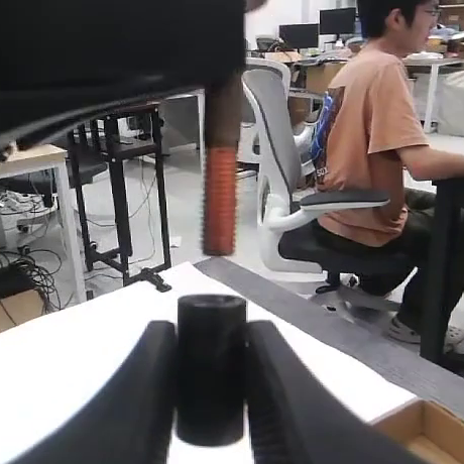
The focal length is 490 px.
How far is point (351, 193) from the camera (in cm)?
140.8
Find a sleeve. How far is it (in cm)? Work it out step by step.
Position in the image: (395, 126)
Endpoints: (385, 68), (398, 149)
Apparent size = sqrt((398 - 385)^2 + (149 - 68)^2) = 82 px
Real size: about 22.5 cm
Distance from the camera = focal length * real size / apparent size = 490 * 22.5 / 82 = 134.5 cm
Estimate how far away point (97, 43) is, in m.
0.110
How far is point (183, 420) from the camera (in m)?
0.109
